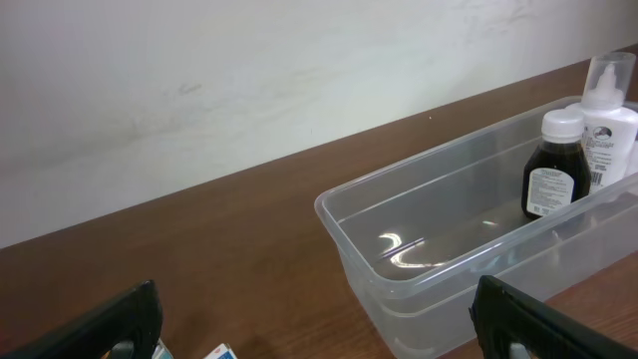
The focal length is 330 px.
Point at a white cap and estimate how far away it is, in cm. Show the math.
Position in the image: (563, 123)
Opposite edges: (562, 110), (562, 143)
Span in pixels = 143 - 110 = 33 px
True span ≈ 2.9 cm
Depth = focal length · true span / span in pixels = 330 · 2.9 / 33 = 29.0 cm
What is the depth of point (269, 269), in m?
0.368
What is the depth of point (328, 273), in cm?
34.3
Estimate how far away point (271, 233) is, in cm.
42.7
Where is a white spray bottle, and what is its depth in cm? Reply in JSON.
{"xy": [610, 119], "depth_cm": 29.9}
